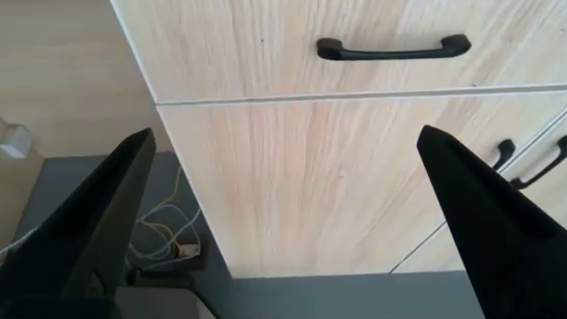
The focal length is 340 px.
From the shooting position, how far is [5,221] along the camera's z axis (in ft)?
3.530

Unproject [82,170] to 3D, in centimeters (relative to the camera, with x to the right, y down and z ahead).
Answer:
(-73.4, 4.0, 120.7)

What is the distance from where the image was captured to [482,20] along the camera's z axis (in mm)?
313

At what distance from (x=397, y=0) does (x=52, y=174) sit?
4.329ft

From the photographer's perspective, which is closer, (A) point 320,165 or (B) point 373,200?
(A) point 320,165

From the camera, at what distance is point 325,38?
30.7cm

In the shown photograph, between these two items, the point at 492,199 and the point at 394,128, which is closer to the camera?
the point at 492,199

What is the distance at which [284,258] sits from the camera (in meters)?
0.851

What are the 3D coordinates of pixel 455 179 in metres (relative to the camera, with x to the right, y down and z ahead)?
(0.051, 0.006, 0.106)

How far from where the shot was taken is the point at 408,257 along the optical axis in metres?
0.897

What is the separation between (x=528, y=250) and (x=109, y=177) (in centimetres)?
10.4

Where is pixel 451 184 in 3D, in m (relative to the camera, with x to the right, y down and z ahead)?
(0.051, 0.008, 0.109)

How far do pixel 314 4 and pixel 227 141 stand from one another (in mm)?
205

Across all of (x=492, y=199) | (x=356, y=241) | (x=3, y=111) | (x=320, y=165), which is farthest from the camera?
(x=3, y=111)

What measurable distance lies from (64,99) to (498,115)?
3.615 feet

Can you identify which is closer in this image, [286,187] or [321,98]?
[321,98]

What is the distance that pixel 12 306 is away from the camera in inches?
2.32

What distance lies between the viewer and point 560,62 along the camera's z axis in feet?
1.221

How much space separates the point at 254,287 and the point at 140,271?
34.1 cm

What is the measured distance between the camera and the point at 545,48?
0.354 m

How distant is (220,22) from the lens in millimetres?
276

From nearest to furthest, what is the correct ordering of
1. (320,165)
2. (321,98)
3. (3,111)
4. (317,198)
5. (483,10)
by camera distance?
(483,10) < (321,98) < (320,165) < (317,198) < (3,111)

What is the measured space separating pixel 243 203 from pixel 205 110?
0.762 feet
